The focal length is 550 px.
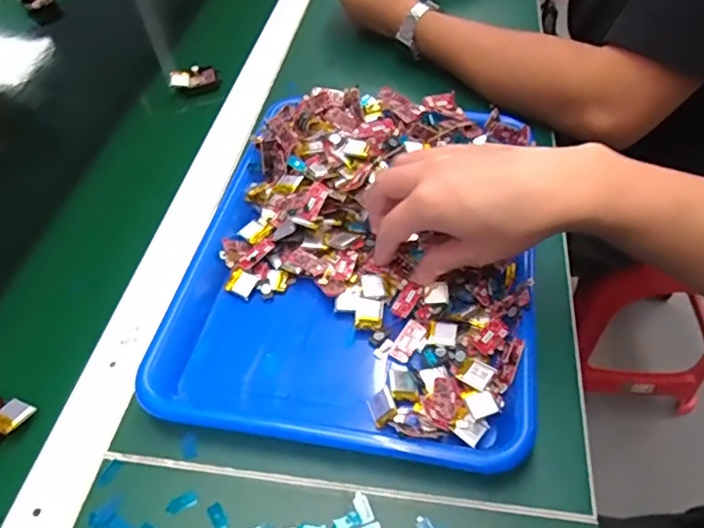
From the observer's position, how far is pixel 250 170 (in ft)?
1.54

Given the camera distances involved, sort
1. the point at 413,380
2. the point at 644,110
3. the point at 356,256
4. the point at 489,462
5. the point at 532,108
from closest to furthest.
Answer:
the point at 489,462, the point at 413,380, the point at 356,256, the point at 644,110, the point at 532,108

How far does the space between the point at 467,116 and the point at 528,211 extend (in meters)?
0.21

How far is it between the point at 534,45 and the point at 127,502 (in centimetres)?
49.8

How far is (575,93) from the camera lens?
0.48 m

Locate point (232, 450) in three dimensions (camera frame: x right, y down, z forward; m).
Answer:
(-0.075, 0.118, 0.349)

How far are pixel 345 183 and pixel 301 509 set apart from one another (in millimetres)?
233

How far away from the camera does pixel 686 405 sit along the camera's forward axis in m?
1.03

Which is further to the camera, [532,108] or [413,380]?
[532,108]

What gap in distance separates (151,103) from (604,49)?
0.45m

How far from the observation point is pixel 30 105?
3.401 ft

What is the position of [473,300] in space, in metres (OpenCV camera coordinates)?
(0.087, 0.026, 0.385)

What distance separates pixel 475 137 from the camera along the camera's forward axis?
1.554 feet

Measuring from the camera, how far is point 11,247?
68.2 cm

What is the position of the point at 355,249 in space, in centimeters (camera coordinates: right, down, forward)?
(0.3, -1.1, 41.7)

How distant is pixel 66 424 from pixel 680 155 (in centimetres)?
76.9

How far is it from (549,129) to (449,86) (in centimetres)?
11.6

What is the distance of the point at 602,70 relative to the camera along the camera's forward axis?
1.517 ft

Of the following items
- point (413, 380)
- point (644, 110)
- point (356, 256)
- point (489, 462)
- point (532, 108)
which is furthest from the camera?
point (532, 108)

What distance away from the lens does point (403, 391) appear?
1.163 feet

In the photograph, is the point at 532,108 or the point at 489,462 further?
the point at 532,108

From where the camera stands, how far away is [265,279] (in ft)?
1.36
